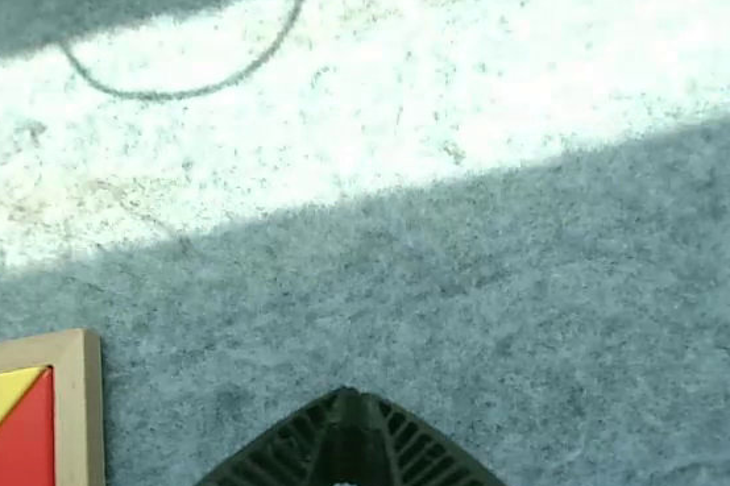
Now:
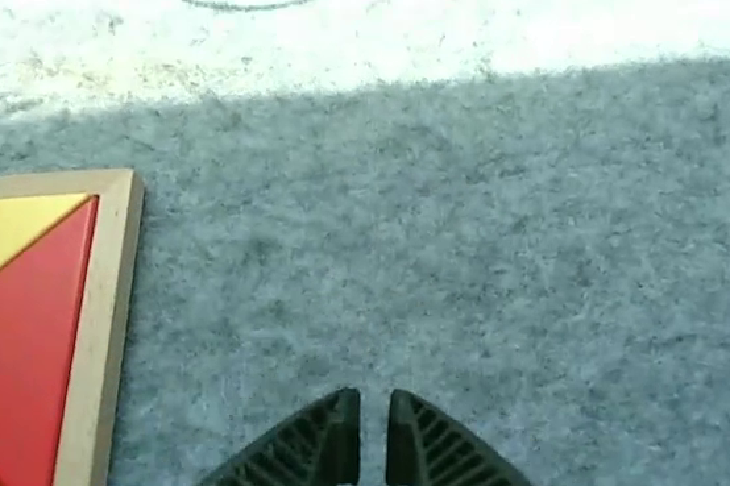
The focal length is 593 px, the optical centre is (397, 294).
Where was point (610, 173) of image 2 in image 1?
[598, 269]
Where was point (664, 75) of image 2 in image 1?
[653, 133]
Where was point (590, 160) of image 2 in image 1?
[576, 254]
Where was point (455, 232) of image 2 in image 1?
[435, 362]
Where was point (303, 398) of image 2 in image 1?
out of view
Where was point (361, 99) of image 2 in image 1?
[318, 203]
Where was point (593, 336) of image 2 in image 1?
[591, 474]
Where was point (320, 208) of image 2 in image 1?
[289, 346]
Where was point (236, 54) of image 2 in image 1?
[175, 159]
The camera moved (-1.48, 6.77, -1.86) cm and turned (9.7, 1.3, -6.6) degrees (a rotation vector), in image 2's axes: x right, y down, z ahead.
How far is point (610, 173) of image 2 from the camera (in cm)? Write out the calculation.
In image 1: (598, 269)
Lens distortion: small
Without the rotation = (598, 269) rotated by (-9.7, -1.3, 6.6) degrees = (581, 392)
Disparity in y = 392 - 173 = 219 px
Pixels from centre = 392 - 294 = 98 px
Depth = (focal length * move down - pixels from centre * move ahead) / disparity = (593 * 6.77 - 98 * (-1.86)) / 219 = (4014.61 - (-182.28)) / 219 = 4196.89 / 219 = 19.2 cm
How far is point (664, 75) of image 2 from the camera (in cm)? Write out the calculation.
In image 1: (653, 133)
Lens distortion: small
Without the rotation = (653, 133) rotated by (-9.7, -1.3, 6.6) degrees = (641, 266)
Disparity in y = 266 - 75 = 191 px
Pixels from centre = 266 - 294 = -28 px
Depth = (focal length * move down - pixels from centre * move ahead) / disparity = (593 * 6.77 - (-28) * (-1.86)) / 191 = (4014.61 - 52.08) / 191 = 3962.53 / 191 = 20.7 cm
